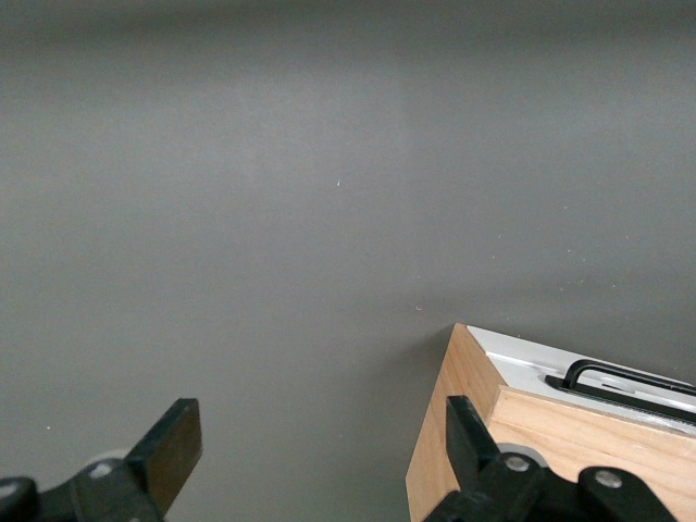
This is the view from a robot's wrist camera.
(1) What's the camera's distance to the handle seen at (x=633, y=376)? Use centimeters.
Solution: Looks like 43.4 cm.
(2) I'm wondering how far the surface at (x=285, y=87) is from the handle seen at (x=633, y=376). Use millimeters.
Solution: Roughly 528 mm in a straight line.
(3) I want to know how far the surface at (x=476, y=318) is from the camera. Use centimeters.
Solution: Looks like 59.3 cm.
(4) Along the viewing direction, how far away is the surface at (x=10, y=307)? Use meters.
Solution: I'd say 0.609 m.
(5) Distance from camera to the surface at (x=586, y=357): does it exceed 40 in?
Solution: no
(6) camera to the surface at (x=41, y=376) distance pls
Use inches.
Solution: It's 24.6 in away.
